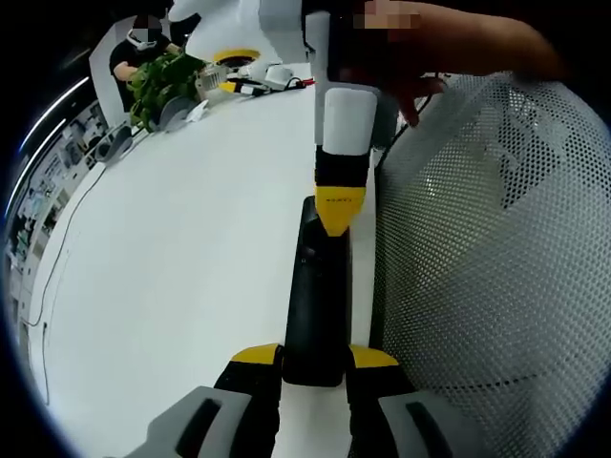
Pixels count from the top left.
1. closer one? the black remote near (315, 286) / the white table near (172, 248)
black remote
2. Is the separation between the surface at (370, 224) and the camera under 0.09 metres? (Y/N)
N
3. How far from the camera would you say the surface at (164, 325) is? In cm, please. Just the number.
12.4
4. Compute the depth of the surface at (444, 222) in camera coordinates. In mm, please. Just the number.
112
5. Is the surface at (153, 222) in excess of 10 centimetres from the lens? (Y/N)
Y
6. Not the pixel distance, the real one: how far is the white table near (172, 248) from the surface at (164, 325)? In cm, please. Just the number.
7.9
